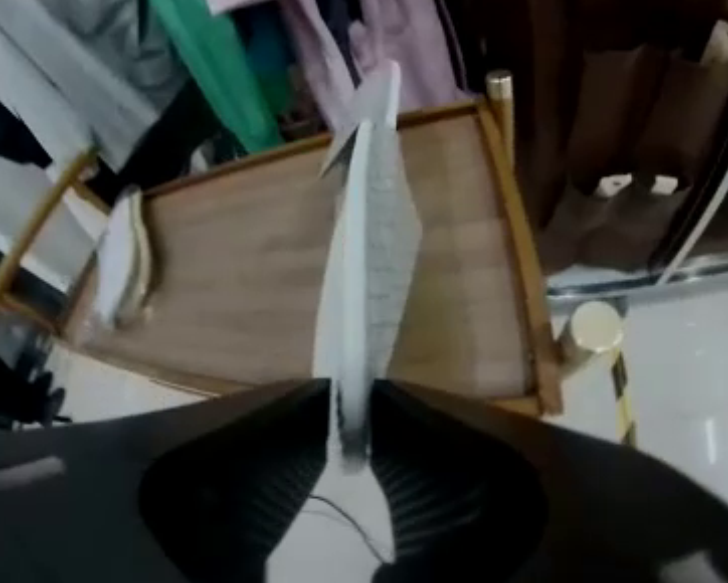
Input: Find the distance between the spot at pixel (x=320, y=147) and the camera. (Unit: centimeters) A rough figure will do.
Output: approximately 33 cm
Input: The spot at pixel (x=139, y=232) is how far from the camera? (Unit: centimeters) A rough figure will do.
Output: approximately 36 cm
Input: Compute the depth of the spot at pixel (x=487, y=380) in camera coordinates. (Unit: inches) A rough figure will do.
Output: approximately 7 in
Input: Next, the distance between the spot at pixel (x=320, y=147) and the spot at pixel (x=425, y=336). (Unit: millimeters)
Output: approximately 250 mm
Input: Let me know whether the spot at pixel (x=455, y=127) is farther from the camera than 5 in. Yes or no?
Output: yes
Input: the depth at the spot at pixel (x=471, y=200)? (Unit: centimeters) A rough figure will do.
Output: approximately 23 cm
